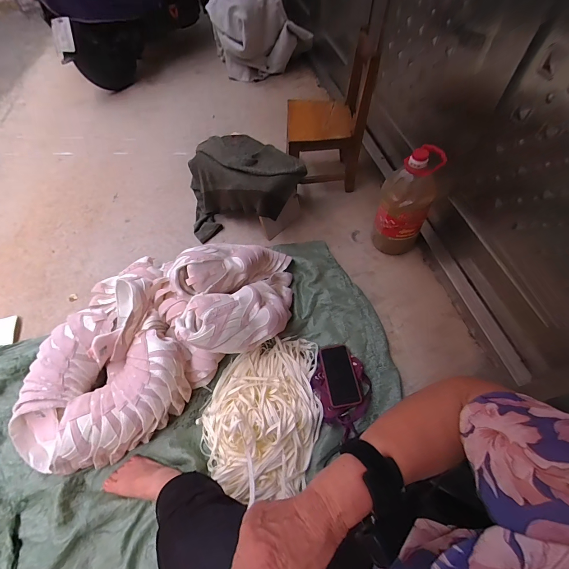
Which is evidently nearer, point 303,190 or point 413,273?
point 413,273

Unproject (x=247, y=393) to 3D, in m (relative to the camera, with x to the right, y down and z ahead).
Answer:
(-0.097, 0.284, 0.801)

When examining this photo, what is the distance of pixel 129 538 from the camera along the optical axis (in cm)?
68.8

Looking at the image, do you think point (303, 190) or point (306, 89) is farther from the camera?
point (306, 89)

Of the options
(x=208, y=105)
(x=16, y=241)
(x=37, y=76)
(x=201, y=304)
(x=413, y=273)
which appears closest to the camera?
(x=201, y=304)

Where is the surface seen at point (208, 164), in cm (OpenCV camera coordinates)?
(-26.7, -42.2, 108.6)

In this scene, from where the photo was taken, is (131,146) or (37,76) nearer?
(131,146)

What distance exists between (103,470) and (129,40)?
220.1cm

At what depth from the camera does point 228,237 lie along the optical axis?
122.2 centimetres

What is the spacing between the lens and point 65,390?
2.487ft

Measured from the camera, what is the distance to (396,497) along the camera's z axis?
303 millimetres

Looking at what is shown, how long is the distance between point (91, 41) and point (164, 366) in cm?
195.8

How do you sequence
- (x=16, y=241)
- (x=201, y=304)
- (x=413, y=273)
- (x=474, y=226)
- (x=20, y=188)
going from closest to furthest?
(x=201, y=304) → (x=474, y=226) → (x=413, y=273) → (x=16, y=241) → (x=20, y=188)

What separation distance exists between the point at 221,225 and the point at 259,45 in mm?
1209

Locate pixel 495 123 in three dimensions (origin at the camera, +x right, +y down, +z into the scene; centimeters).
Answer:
(55.7, -42.6, 81.7)

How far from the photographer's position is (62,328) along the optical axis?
0.76 m

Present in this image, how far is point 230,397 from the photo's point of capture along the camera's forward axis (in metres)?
0.80

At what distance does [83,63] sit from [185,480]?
2224 millimetres

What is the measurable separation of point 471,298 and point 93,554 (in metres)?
1.21

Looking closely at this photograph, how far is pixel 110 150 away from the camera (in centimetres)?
158.0

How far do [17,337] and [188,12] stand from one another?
216.5 cm

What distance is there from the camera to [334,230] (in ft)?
4.00

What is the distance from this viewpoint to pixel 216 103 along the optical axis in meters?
1.72
